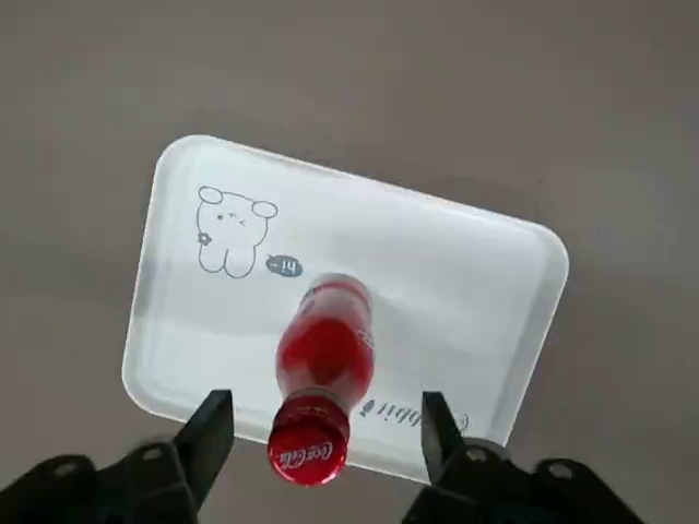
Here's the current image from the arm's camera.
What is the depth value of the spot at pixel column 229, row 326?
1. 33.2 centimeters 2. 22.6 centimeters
1

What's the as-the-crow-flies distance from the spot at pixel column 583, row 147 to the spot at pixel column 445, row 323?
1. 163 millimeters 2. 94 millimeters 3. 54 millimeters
1

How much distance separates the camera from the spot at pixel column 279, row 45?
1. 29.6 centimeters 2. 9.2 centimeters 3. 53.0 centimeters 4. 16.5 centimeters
1

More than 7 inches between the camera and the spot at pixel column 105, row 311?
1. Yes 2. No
1

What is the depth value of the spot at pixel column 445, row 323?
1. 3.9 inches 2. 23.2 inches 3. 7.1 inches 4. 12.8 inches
4

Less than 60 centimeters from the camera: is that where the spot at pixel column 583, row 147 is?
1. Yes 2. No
1

